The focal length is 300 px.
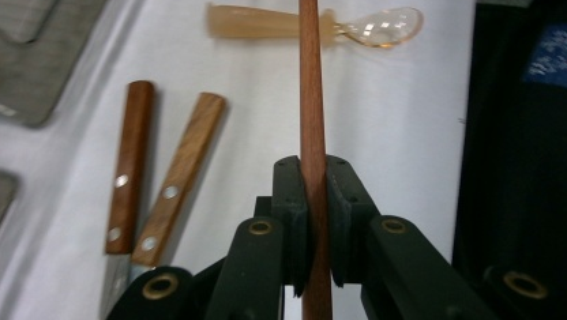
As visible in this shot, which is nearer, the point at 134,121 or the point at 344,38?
the point at 134,121

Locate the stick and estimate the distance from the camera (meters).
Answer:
(310,98), 0.100 meters

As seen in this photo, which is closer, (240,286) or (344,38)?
(240,286)

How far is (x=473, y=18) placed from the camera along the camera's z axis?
0.190 meters

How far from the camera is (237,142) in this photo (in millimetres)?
171

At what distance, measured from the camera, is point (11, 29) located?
146mm

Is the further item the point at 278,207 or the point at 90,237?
the point at 90,237

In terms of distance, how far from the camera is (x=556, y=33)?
0.206 metres

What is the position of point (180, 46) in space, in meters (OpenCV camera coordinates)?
(-0.067, -0.073, 0.191)

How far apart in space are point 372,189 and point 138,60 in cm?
16.5

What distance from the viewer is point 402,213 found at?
156 mm

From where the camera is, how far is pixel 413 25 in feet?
0.621

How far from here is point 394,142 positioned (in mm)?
167

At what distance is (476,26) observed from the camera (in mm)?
225

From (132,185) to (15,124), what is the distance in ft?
0.311

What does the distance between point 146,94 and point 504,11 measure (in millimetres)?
271

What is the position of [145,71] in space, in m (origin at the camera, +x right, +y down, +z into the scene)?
(-0.088, -0.056, 0.186)

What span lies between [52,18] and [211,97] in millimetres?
99
